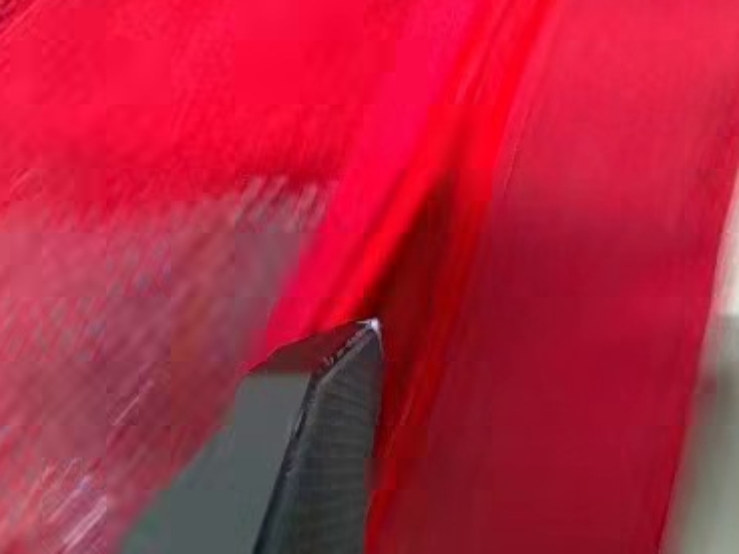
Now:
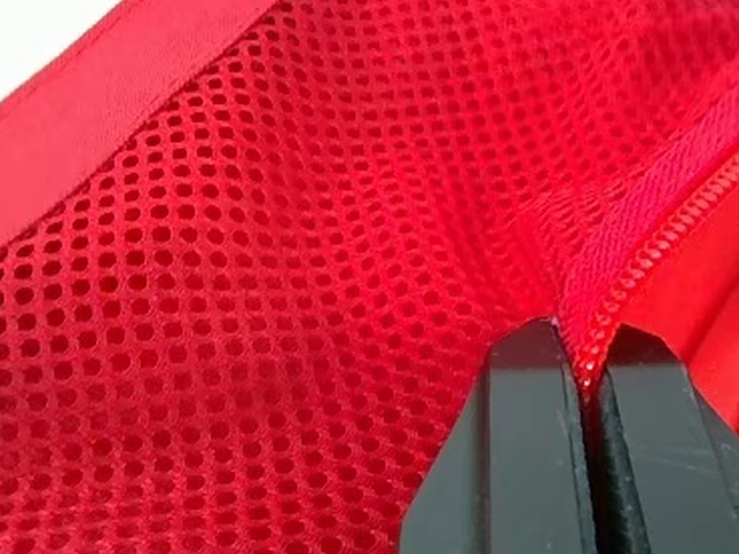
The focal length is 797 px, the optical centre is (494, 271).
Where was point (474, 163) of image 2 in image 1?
out of view
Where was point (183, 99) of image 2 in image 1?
out of view
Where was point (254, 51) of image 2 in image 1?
out of view
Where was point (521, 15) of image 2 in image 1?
out of view
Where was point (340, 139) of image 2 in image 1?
out of view
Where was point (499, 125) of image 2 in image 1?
out of view
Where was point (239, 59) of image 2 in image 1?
out of view
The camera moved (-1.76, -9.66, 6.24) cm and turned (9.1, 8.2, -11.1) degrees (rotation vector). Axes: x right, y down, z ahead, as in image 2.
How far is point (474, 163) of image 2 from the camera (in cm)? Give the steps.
In image 1: out of view, so can't triangulate
Estimated depth ≈ 12.5 cm
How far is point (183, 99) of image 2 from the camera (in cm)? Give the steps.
In image 1: out of view, so can't triangulate
Estimated depth ≈ 12.1 cm
